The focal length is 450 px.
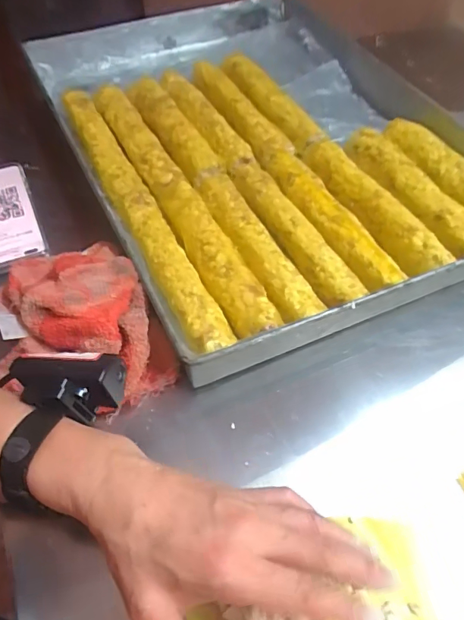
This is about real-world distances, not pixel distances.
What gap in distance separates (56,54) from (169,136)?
0.23 m

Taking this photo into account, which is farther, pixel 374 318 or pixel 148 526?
pixel 374 318

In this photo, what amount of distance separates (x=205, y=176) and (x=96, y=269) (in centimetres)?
18.2

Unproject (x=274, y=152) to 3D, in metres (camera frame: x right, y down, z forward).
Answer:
(0.046, -0.165, 0.532)

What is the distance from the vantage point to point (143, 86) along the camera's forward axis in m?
0.60

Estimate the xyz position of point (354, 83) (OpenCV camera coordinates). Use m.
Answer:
(0.162, -0.288, 0.655)

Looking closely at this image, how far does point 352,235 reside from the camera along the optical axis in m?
0.44

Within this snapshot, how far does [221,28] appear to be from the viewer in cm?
74.2

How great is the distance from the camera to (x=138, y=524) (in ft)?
0.73

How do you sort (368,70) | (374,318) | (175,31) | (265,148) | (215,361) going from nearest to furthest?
1. (215,361)
2. (374,318)
3. (265,148)
4. (368,70)
5. (175,31)

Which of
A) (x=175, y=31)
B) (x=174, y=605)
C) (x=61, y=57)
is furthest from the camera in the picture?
(x=175, y=31)

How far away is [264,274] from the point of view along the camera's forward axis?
0.41m

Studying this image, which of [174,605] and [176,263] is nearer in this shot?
[174,605]

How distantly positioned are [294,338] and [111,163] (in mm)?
290

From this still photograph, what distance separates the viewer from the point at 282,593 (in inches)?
7.90

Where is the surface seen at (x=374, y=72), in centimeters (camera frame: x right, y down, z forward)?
(17.2, -27.6, 59.9)

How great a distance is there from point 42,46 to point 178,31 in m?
0.19

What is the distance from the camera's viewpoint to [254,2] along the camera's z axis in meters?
0.75

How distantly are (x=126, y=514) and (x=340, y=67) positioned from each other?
0.64m

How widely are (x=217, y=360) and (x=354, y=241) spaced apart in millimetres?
187

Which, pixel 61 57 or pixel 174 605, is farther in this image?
pixel 61 57

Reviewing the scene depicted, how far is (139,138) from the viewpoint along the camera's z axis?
0.55 meters

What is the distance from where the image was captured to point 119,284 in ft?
1.24
